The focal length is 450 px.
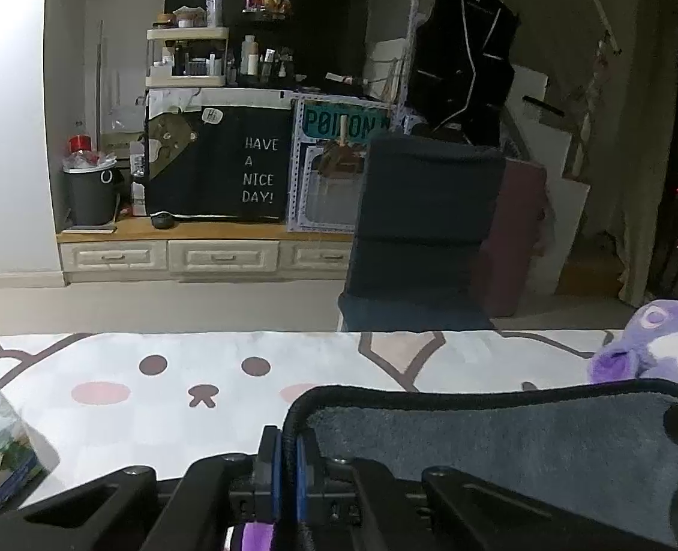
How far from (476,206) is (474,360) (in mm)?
766

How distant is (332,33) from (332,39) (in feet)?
0.10

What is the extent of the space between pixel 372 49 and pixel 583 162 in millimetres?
1248

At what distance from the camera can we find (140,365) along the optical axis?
0.35 m

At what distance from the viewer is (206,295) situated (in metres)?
1.87

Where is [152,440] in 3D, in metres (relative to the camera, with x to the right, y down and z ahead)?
(-0.131, 0.114, 0.280)

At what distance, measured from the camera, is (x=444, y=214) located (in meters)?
1.09

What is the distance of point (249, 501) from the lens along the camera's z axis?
0.294 feet

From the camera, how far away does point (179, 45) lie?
1.61 metres

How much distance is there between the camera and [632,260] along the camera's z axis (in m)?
2.48

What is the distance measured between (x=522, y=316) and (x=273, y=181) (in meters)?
1.37

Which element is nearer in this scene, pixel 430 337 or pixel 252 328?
pixel 430 337

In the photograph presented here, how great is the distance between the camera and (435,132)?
1813mm

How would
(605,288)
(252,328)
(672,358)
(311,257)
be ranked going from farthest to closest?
(605,288) → (311,257) → (252,328) → (672,358)

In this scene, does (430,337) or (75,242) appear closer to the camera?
(430,337)

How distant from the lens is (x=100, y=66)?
1766 mm

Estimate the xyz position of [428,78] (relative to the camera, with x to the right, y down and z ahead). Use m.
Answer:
(0.376, -0.811, 1.691)

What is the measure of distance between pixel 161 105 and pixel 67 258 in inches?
31.40

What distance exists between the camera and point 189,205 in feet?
6.13

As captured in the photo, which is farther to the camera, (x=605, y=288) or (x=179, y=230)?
(x=605, y=288)

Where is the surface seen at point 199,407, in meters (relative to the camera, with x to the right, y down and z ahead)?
(-0.106, 0.100, 0.319)

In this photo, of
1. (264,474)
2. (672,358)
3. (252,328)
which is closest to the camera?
(264,474)

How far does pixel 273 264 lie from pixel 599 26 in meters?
2.09
